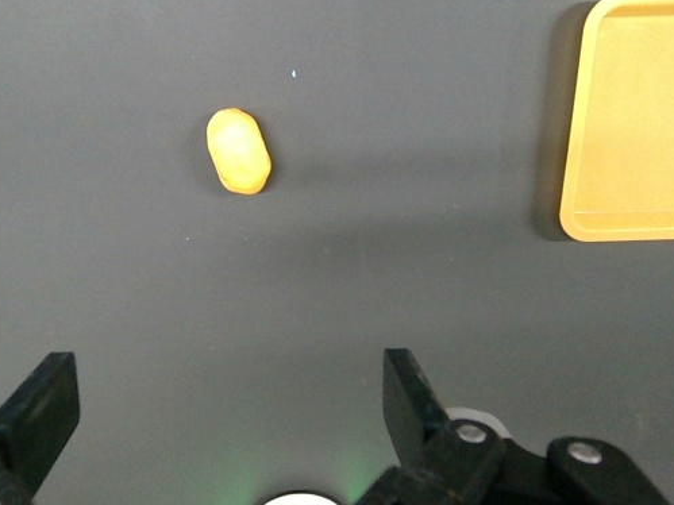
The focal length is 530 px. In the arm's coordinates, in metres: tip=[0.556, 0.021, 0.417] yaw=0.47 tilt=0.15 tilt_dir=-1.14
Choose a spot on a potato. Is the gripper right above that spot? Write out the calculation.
Potato: at (238, 151)
Where the gripper would land: (256, 160)
Offset right in the picture: about -0.017 m
Offset up in the picture: about 0.010 m
Picture right, in the arm's axes = (cos(yaw), sin(yaw)) = (cos(0.47), sin(0.47)) = (0.892, 0.453)
Picture up, in the arm's axes = (-sin(yaw), cos(yaw)) = (-0.453, 0.892)
Move = offset right * picture right + offset up * picture up = -0.017 * (0.892, 0.453) + 0.010 * (-0.453, 0.892) = (-0.020, 0.001) m
Goal = tip + move = (0.556, 0.021) + (-0.020, 0.001) = (0.536, 0.022) m
Distance to move = sqrt((-0.020)^2 + 0.001^2) = 0.02002 m
Lined up (within 0.02 m)? 0.02002 >= 0.02, so no
